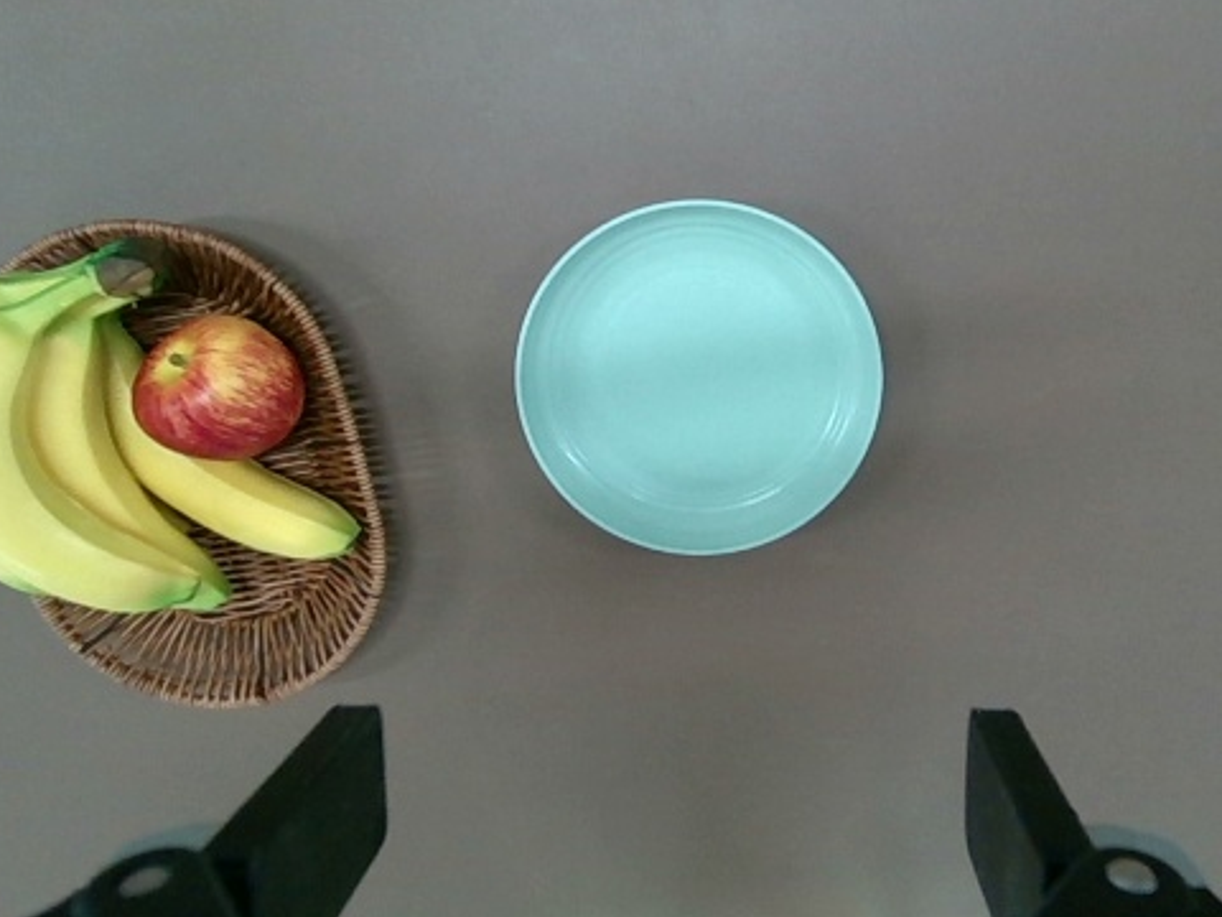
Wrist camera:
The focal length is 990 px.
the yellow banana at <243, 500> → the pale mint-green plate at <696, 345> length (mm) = 254
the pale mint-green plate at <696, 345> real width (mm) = 197
